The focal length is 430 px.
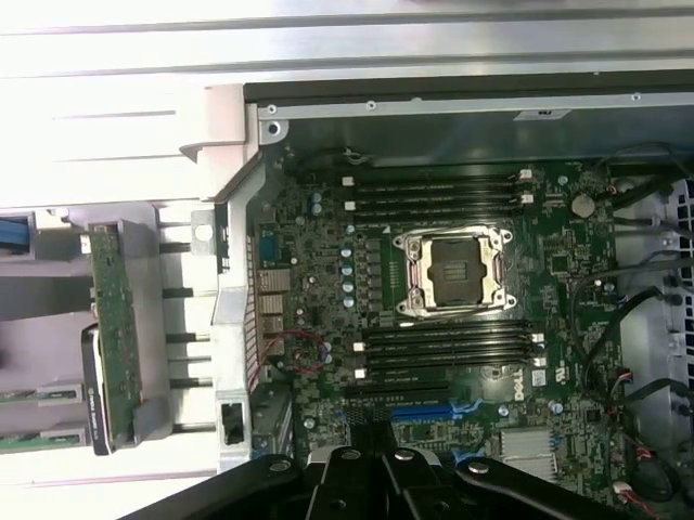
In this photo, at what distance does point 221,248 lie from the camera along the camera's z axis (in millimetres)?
227

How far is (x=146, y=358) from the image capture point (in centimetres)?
36.8

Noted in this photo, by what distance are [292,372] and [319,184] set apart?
0.524 feet

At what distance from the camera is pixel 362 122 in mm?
228

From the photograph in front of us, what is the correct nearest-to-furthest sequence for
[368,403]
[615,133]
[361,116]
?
1. [361,116]
2. [615,133]
3. [368,403]

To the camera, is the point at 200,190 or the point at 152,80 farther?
the point at 152,80

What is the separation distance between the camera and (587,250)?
36.7 cm

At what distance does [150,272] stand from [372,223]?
198 mm

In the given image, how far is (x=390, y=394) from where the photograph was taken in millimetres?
358

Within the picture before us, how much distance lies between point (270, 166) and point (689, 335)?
38.0 cm

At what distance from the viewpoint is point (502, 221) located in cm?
36.4

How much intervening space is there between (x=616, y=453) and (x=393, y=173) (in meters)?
0.306

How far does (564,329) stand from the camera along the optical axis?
1.196 ft

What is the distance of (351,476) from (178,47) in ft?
1.327

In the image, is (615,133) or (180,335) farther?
(180,335)

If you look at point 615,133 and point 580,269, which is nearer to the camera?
point 615,133

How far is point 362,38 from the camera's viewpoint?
1.253 ft

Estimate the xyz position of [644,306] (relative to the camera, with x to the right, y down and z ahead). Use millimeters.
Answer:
(268, 37, 379)

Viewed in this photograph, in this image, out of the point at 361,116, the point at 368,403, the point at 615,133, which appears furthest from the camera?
the point at 368,403

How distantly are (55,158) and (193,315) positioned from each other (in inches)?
7.33

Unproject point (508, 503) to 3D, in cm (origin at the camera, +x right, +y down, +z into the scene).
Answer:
(3.4, 5.1, 9.0)

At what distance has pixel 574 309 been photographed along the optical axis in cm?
35.5

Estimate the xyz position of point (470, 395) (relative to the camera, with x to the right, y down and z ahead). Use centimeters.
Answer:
(10.5, 11.1, 36.2)
